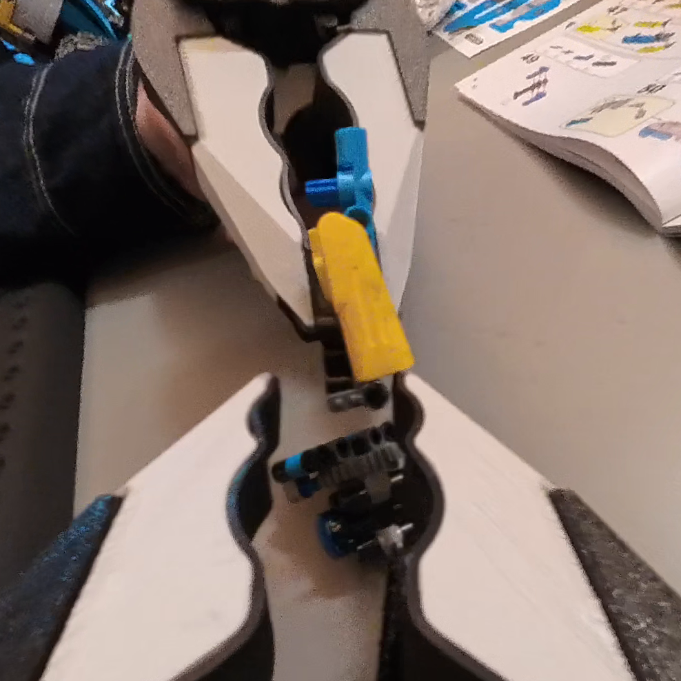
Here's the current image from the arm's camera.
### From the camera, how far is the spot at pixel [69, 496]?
24.2 cm

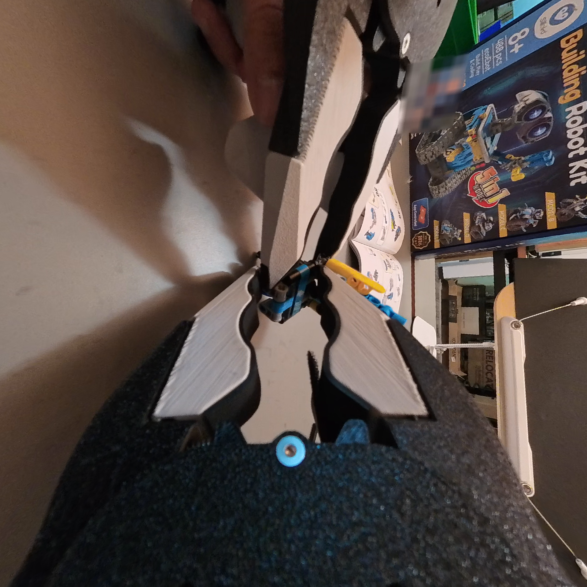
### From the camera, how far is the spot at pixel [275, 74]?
9.3 cm

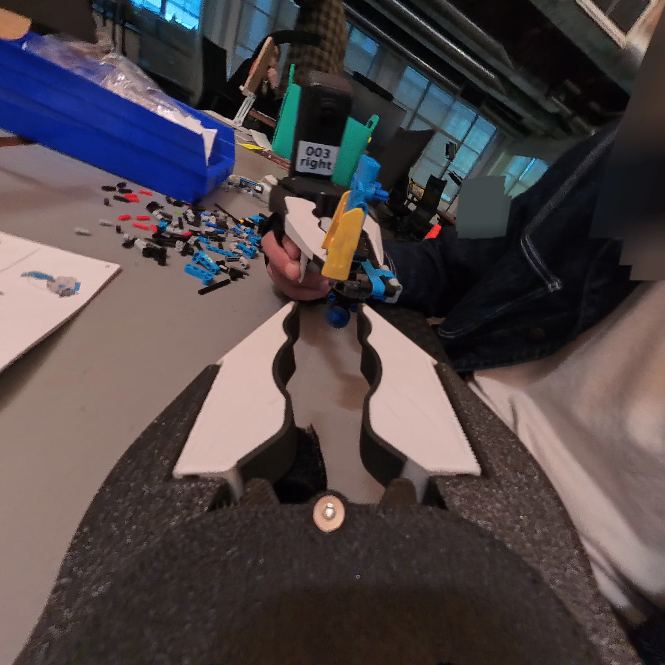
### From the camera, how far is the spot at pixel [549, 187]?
32.5 cm

